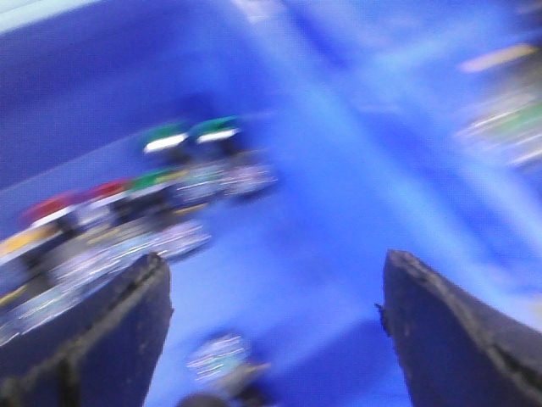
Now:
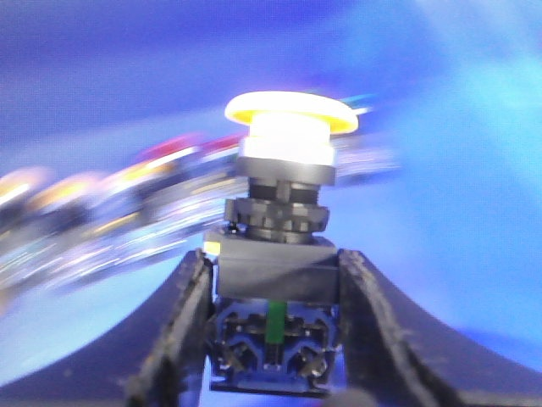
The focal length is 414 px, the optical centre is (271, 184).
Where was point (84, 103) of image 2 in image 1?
out of view
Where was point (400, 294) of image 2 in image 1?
on the gripper
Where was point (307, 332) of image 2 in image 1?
out of view
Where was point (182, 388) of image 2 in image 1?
on the gripper
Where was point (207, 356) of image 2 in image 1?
on the gripper
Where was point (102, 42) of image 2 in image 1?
out of view
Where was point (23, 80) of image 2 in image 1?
out of view
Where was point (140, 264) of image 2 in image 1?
hidden
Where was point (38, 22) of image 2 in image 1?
out of view
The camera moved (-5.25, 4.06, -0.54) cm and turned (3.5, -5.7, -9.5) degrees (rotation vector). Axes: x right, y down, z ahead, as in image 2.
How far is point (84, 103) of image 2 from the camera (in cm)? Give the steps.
Same point in image 1: out of view, so can't triangulate
Depth by eye ≈ 34.2 cm
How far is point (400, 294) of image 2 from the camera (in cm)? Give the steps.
Same point in image 1: it moves with the camera, so can't triangulate
Depth by eye ≈ 8.8 cm
